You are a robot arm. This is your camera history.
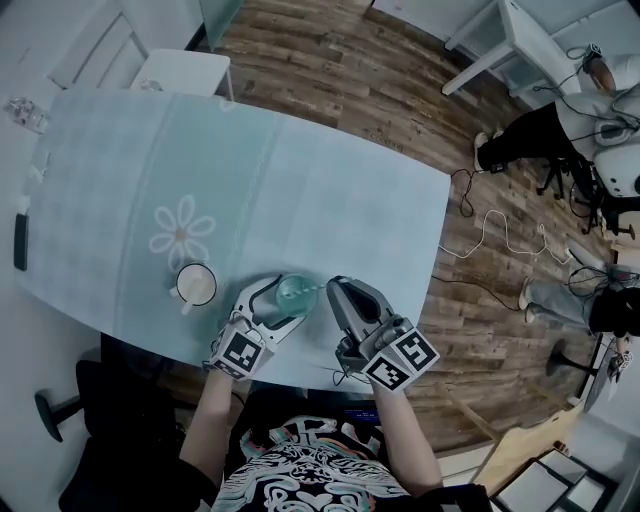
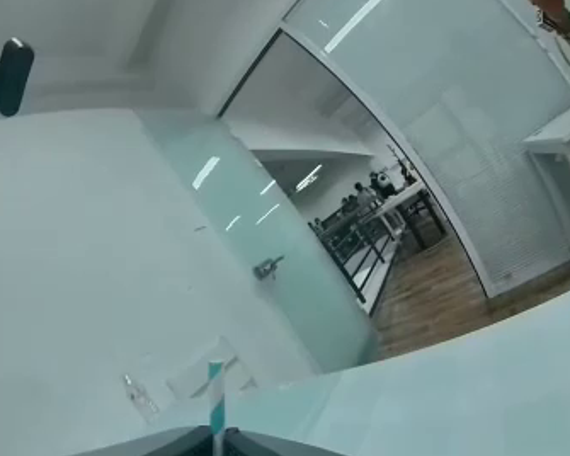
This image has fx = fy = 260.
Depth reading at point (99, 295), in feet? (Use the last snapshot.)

2.6 ft

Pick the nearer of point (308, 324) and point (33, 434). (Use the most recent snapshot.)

point (33, 434)

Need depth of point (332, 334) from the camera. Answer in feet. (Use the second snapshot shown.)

5.0 ft

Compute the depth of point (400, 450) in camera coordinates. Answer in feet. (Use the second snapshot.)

0.6 ft

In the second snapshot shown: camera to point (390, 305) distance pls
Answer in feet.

8.1 ft

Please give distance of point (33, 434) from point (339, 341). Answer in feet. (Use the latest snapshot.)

5.3 ft

